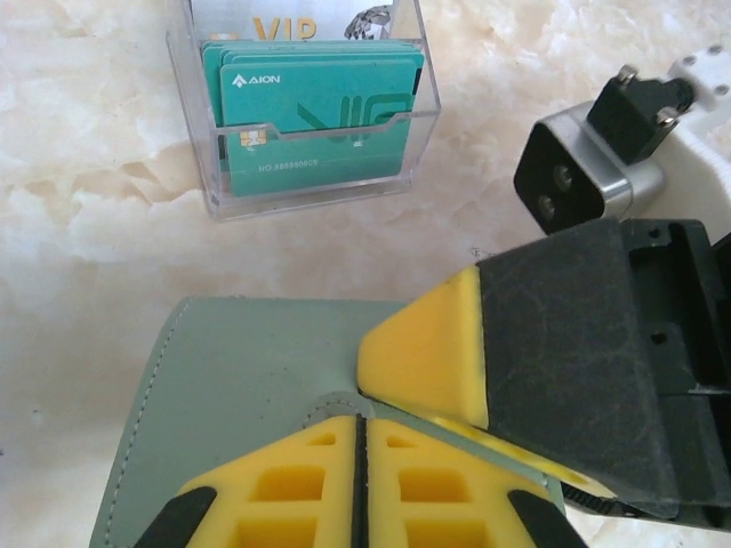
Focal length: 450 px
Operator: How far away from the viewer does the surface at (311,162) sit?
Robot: ~20.4 cm
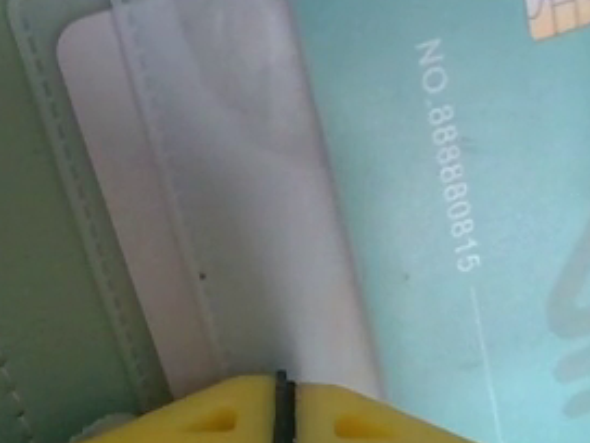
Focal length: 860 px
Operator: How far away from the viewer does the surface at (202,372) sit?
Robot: ~9.1 cm
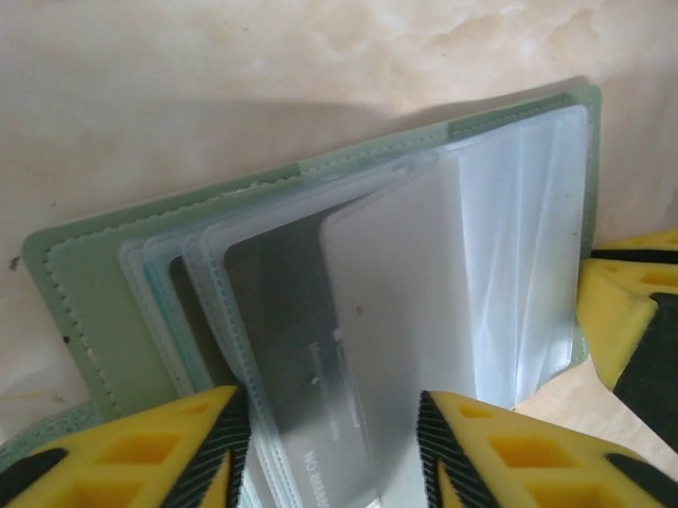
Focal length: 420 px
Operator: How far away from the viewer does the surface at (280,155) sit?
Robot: ~9.7 cm
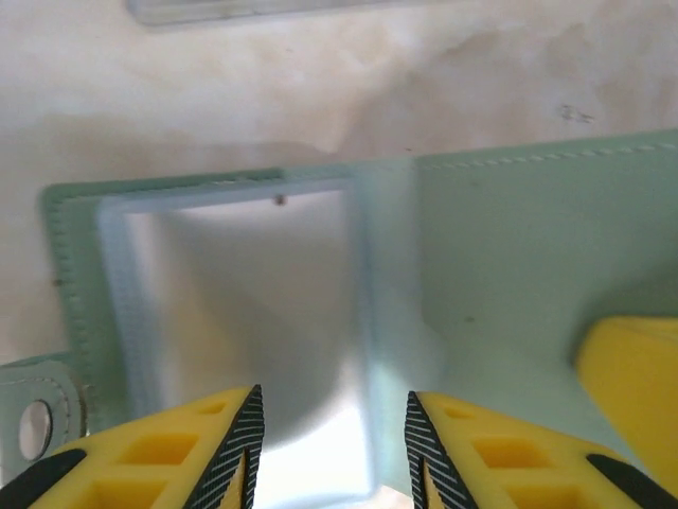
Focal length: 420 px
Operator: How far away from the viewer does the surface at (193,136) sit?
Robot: ~10.7 cm
